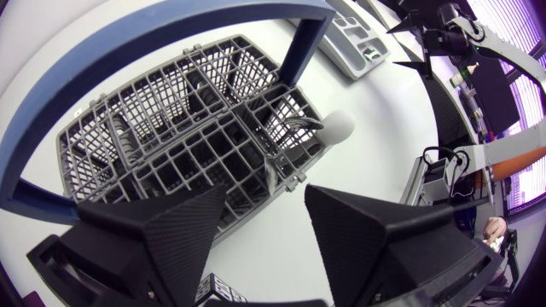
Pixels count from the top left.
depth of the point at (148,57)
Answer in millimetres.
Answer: 278
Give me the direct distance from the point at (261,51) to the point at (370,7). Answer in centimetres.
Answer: 114.1
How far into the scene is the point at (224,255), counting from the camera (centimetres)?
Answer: 20.8
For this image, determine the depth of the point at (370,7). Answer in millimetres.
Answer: 823
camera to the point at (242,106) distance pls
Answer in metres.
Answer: 0.153
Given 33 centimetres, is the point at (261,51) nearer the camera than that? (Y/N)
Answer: Y.
